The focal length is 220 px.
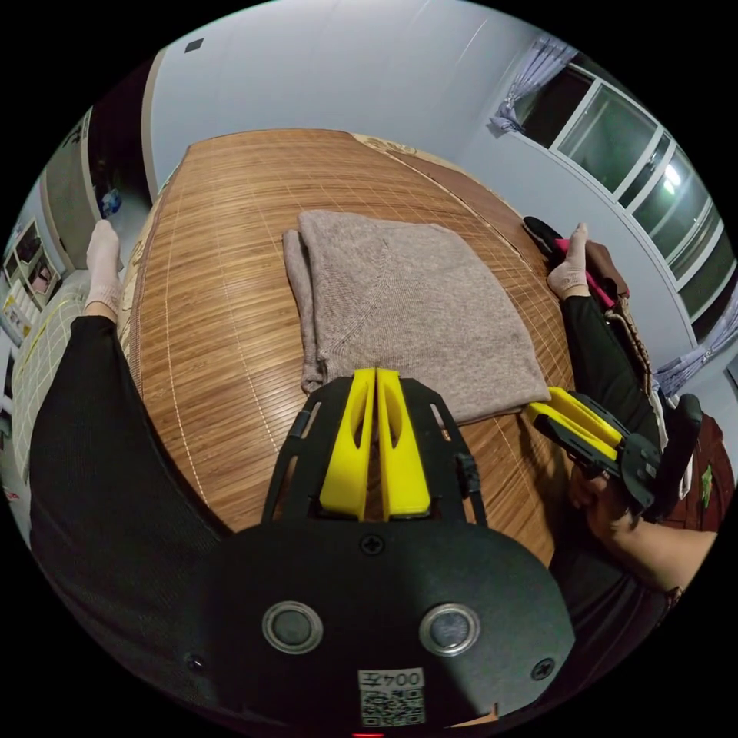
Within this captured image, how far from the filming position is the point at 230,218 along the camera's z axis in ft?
0.81

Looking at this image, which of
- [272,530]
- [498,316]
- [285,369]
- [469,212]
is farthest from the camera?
[469,212]

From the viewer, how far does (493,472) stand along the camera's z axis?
0.683ft

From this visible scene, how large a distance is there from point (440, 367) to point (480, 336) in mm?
79

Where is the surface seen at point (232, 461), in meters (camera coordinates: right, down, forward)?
(-0.113, 0.068, 0.144)

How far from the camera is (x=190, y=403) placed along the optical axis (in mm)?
148

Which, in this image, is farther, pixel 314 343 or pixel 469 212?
pixel 469 212

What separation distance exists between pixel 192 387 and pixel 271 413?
80mm

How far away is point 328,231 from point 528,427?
37.2 cm

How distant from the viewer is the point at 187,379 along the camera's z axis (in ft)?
0.50

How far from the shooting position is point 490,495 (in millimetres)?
196

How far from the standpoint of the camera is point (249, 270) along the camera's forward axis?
0.22 metres

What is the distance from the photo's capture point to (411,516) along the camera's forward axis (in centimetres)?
6.1

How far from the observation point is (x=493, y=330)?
9.87 inches

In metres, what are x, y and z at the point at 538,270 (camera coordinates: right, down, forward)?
(0.544, -0.351, 0.543)

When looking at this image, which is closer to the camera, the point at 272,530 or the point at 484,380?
the point at 272,530

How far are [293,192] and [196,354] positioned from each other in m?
0.38

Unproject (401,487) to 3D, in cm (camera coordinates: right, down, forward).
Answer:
(0.9, 3.7, 6.7)

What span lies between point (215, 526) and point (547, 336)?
58.6cm

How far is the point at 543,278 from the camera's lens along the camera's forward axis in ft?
1.72

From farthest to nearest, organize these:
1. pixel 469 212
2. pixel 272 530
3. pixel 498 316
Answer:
pixel 469 212
pixel 498 316
pixel 272 530

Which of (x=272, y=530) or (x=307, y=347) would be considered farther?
(x=307, y=347)
